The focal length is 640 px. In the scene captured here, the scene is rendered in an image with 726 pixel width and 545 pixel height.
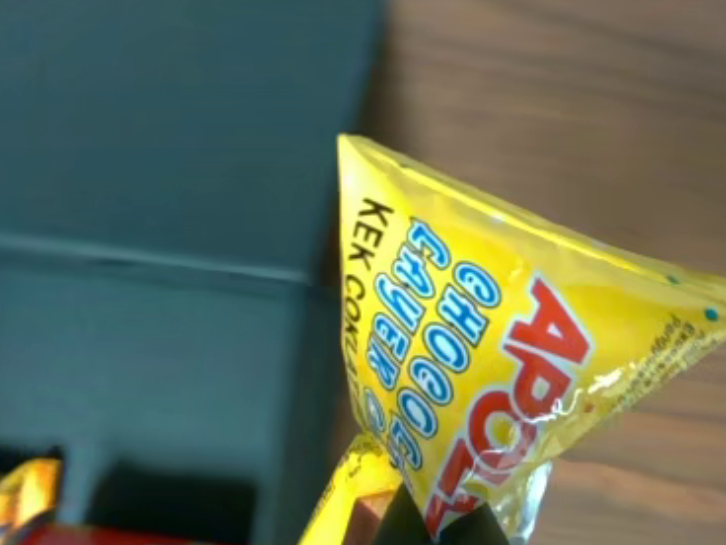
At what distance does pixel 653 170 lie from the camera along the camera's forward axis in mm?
297

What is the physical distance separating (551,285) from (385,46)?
278mm

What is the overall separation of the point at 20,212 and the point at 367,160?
20.6cm

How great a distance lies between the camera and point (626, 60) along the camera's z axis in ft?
1.002

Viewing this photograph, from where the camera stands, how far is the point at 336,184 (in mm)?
248

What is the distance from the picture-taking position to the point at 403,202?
79mm

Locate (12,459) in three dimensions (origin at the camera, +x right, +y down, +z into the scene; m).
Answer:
(-0.163, 0.088, 0.314)

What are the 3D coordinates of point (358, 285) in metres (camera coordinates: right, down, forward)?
(0.000, 0.002, 0.085)

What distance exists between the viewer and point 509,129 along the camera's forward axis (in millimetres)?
308

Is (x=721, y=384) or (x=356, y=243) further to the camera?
(x=721, y=384)

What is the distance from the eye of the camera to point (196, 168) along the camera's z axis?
0.255 meters

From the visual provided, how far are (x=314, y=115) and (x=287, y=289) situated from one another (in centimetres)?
8.2

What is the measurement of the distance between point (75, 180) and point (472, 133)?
0.571 feet

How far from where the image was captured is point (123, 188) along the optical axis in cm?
25.1

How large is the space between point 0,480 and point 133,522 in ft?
0.199

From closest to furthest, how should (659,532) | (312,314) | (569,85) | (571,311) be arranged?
(571,311) → (312,314) → (659,532) → (569,85)

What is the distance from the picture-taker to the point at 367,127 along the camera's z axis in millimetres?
317

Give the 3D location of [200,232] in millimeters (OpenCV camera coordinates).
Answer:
(-58, -14, 237)

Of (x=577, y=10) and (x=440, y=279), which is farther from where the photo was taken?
(x=577, y=10)

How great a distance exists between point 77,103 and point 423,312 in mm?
249

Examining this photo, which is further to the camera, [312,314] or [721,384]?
[721,384]

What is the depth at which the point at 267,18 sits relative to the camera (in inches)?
12.17

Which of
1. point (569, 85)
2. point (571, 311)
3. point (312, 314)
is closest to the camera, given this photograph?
point (571, 311)
